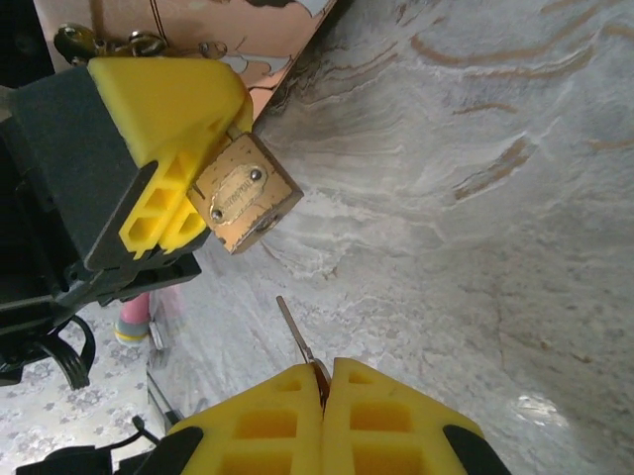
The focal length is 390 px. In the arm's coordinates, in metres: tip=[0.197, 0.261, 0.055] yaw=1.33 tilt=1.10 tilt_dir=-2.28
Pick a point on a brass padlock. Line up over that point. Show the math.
Brass padlock: pixel (243, 193)
Where the gripper would land: (440, 355)
Error right in the picture ≈ -0.030 m
Error up in the picture ≈ 0.048 m
Picture right, in the arm's axes = (cos(yaw), sin(yaw)) = (cos(1.33), sin(1.33)) = (0.238, 0.971)
Picture up, in the arm's axes = (-sin(yaw), cos(yaw)) = (-0.971, 0.238)
Move = error right × picture right + error up × picture up = -0.030 × (0.238, 0.971) + 0.048 × (-0.971, 0.238) = (-0.054, -0.018) m
Goal = tip + move = (0.197, 0.261) + (-0.054, -0.018) = (0.143, 0.243) m
Length of the move = √((-0.054)² + (-0.018)²) = 0.057 m
Already lined up (within 0.02 m)? 0.057 ≥ 0.02, so no
